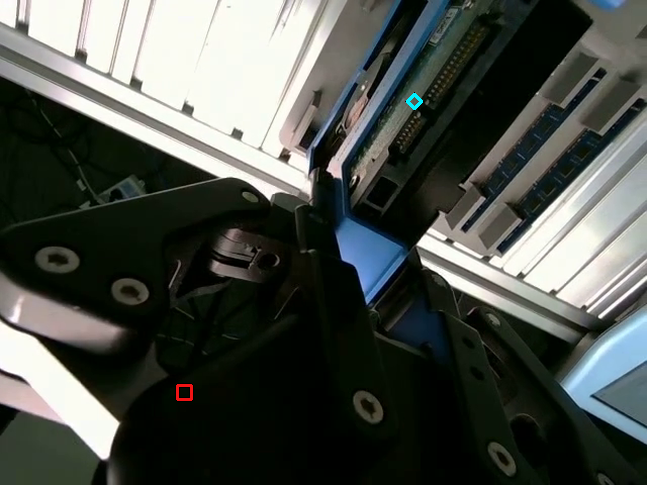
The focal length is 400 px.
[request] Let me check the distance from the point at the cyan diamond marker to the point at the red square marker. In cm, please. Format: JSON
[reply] {"estimate_cm": 10.2}
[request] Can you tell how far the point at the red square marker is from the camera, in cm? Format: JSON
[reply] {"estimate_cm": 6.1}
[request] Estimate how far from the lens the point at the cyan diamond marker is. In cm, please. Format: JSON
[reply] {"estimate_cm": 12.1}
